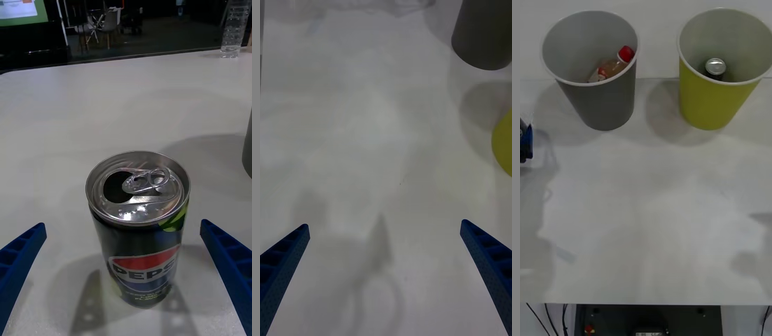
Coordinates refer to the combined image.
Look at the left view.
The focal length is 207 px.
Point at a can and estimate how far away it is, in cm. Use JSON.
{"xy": [138, 226], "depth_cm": 8.7}
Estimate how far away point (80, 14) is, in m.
3.734
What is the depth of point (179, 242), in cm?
11.3
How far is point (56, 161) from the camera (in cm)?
30.0
